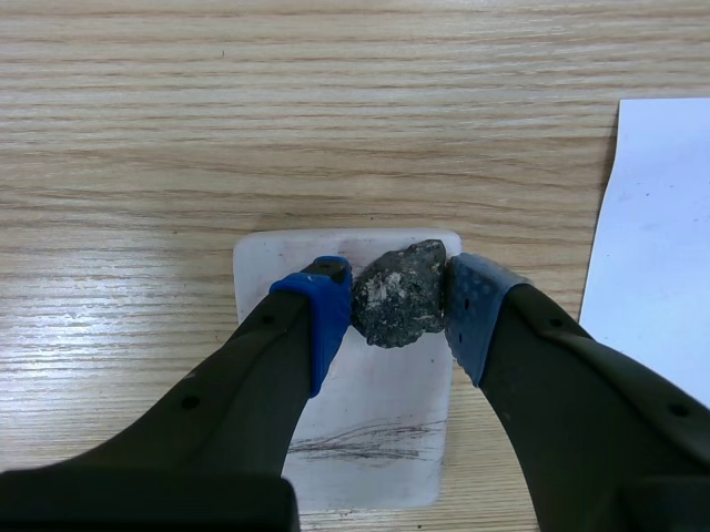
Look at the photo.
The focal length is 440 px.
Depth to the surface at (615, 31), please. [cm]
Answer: 11.2 cm
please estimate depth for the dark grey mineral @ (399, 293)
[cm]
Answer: 13.1 cm
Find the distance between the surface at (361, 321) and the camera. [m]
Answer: 0.136 m
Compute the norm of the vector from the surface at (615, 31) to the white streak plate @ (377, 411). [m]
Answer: 0.126 m
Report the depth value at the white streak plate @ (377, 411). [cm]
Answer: 14.0 cm
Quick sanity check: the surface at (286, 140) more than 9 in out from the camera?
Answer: no
